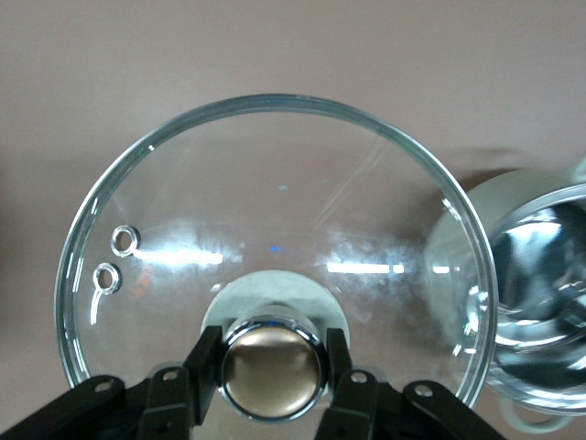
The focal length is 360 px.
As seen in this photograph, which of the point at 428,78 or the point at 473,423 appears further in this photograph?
the point at 428,78

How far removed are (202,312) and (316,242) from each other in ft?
0.25

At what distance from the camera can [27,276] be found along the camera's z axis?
0.54 metres

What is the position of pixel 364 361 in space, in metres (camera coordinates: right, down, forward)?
(0.042, 0.083, 0.213)

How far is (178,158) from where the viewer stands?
199 millimetres

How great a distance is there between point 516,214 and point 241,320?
29.2 cm

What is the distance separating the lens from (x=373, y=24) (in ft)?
1.38

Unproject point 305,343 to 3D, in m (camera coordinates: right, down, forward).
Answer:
(0.004, 0.046, 0.136)

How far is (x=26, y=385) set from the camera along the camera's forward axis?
58.1cm

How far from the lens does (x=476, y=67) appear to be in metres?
0.42

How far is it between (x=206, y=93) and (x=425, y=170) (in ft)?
1.14

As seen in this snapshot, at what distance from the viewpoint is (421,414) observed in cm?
9.9

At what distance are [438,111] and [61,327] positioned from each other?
17.04 inches

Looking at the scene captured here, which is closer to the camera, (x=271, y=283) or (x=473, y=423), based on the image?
(x=473, y=423)

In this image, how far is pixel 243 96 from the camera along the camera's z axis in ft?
0.63

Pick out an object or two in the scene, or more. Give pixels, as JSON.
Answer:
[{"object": "glass lid", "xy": [275, 202]}]

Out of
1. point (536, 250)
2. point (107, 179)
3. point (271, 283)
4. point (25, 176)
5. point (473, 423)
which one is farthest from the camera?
point (25, 176)

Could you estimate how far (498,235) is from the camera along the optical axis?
12.87 inches
